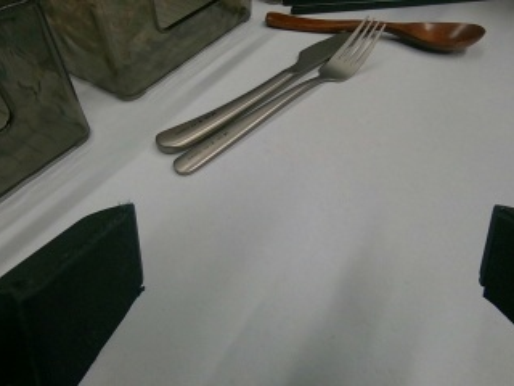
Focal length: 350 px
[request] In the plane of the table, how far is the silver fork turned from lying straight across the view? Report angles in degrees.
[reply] 50
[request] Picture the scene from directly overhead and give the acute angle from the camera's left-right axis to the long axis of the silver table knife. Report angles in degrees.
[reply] 47
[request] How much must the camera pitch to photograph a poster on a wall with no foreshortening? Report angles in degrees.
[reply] 53
